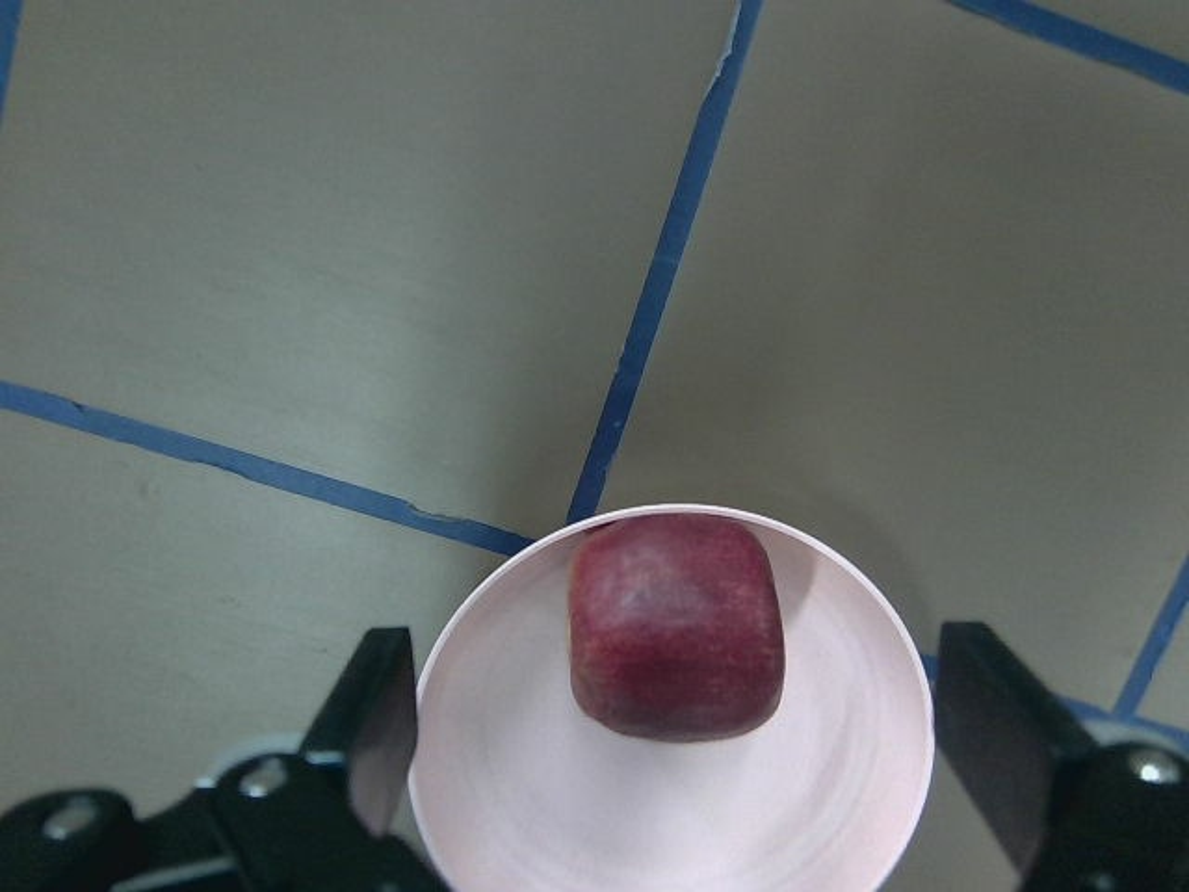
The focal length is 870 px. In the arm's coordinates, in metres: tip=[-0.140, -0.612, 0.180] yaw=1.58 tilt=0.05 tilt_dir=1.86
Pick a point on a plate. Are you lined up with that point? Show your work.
Plate: pixel (534, 800)
Going straight down, the gripper lands at: (626, 457)
Error right in the image ≈ -0.039 m
Error up in the image ≈ -0.140 m
Image right, in the arm's axes = (cos(yaw), sin(yaw)) = (cos(1.58), sin(1.58)) = (-0.009, 1.000)
Image up, in the arm's axes = (-sin(yaw), cos(yaw)) = (-1.000, -0.009)
Move = error right · image right + error up · image up = -0.039 · (-0.009, 1.000) + (-0.140) · (-1.000, -0.009) = (0.140, -0.038) m
New position = tip + move = (-0.140, -0.612) + (0.140, -0.038) = (0.000, -0.650) m
Distance to move = √(0.140² + (-0.038)²) = 0.145 m
Lined up (within 0.02 m)? 0.145 ≥ 0.02, so no
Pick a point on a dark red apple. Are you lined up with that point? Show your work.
Dark red apple: pixel (675, 608)
Going straight down, the gripper lands at: (626, 457)
Error right in the image ≈ 0.011 m
Error up in the image ≈ -0.031 m
Image right, in the arm's axes = (cos(yaw), sin(yaw)) = (cos(1.58), sin(1.58)) = (-0.009, 1.000)
Image up, in the arm's axes = (-sin(yaw), cos(yaw)) = (-1.000, -0.009)
Move = error right · image right + error up · image up = 0.011 · (-0.009, 1.000) + (-0.031) · (-1.000, -0.009) = (0.031, 0.011) m
New position = tip + move = (-0.140, -0.612) + (0.031, 0.011) = (-0.109, -0.601) m
Distance to move = √(0.031² + 0.011²) = 0.033 m
Lined up (within 0.02 m)? 0.033 ≥ 0.02, so no
